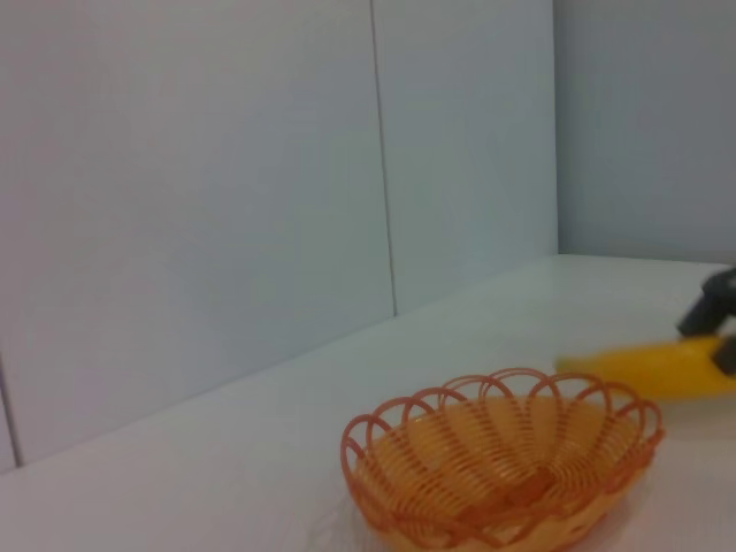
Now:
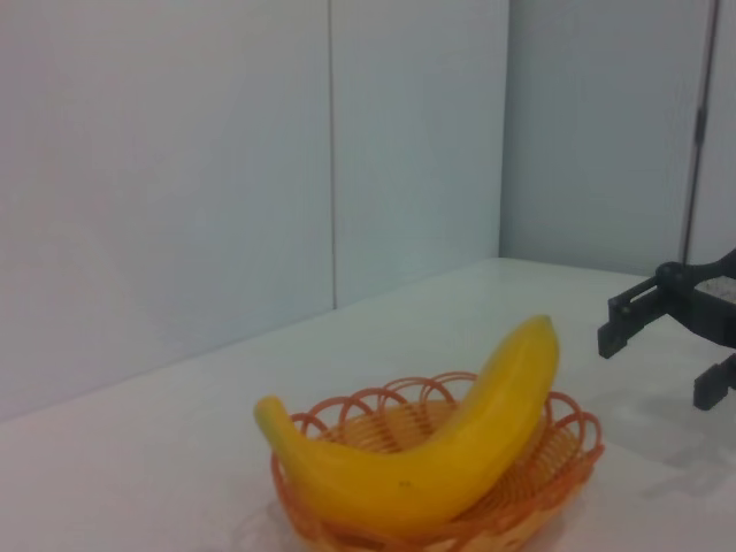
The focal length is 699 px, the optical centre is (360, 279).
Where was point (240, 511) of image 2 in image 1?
[315, 510]
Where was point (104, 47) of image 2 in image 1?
[162, 86]
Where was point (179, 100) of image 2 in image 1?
[234, 128]
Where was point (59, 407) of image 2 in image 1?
[143, 423]
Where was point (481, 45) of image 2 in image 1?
[523, 45]
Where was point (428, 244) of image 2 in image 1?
[484, 246]
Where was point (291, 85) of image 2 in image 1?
[338, 104]
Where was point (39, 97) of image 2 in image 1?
[107, 137]
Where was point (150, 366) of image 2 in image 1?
[223, 380]
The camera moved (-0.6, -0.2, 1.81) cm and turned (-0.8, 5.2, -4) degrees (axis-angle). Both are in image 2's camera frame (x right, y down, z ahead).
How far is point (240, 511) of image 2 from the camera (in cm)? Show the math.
Match in image 1: (315, 510)
Lens distortion: small
Without the rotation = (315, 510) rotated by (0.8, -5.2, 4) degrees = (235, 496)
Shift in y = 496 - 511 = -15 px
Pixels from centre = 496 - 279 = 217 px
Depth = (focal length * move down - pixels from centre * move ahead) / shift = (699 * (-0.2) - 217 * 1.81) / (-15) = (-139.8 - 392.77) / (-15) = -532.57 / (-15) = 35.5 cm
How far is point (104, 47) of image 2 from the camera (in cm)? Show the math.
Match in image 1: (162, 86)
Lens distortion: small
Without the rotation = (162, 86) rotated by (0.8, -5.2, 4) degrees = (106, 53)
Shift in y = 53 - 47 = 6 px, too small to triangulate
Depth by eye ≈ 46.1 cm
